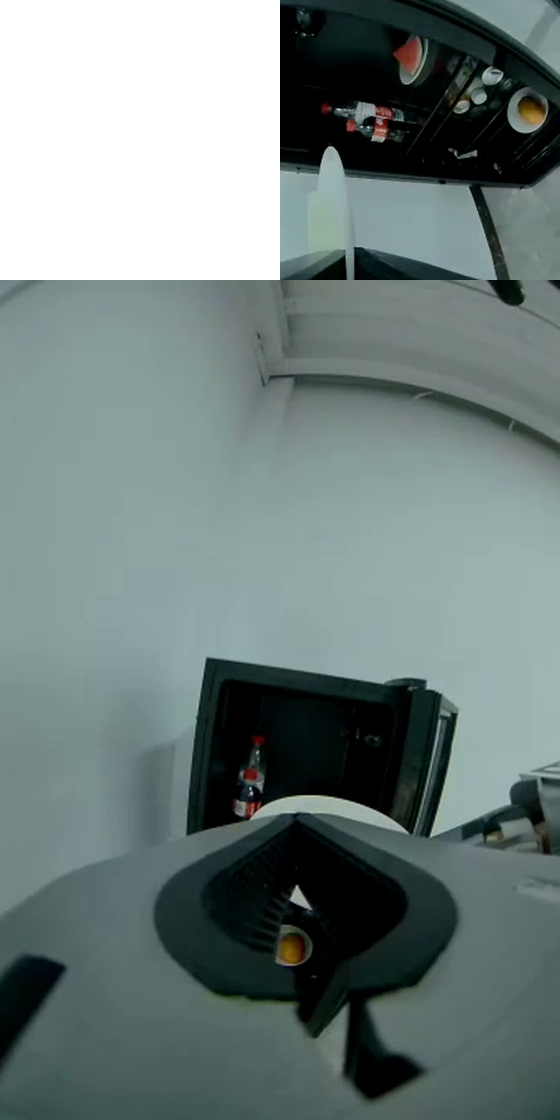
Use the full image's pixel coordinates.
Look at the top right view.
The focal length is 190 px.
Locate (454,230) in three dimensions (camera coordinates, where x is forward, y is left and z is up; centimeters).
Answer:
(82.2, -17.0, -39.0)

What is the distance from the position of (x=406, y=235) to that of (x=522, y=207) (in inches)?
22.05

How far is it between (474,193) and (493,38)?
919 mm

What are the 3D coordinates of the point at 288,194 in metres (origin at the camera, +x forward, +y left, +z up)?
(0.543, 0.457, -0.194)

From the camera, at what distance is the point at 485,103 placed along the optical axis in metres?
0.60

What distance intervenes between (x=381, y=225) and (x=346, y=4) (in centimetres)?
68.3

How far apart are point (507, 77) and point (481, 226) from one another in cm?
69.8

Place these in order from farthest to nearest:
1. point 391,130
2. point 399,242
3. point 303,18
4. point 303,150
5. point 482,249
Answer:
point 482,249 > point 399,242 > point 391,130 > point 303,150 > point 303,18

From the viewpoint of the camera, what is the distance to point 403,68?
1.793ft

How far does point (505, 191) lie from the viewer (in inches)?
37.76

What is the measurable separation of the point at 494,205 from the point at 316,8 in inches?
42.12

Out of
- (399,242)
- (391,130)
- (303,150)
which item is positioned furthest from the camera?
(399,242)

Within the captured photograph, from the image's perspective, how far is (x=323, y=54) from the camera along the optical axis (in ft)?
1.59

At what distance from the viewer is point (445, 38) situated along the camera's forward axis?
0.22 m

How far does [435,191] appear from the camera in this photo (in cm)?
91.9

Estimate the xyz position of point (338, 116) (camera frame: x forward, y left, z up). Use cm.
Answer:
(45.7, 20.3, 6.4)

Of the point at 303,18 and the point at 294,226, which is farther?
the point at 294,226

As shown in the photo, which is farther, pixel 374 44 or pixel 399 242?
pixel 399 242

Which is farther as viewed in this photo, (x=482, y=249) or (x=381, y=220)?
(x=482, y=249)

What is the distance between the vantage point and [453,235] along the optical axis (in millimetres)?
799

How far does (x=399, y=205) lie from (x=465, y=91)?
1.628 ft

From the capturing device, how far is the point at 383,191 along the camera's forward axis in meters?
0.77

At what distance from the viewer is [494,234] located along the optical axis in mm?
933
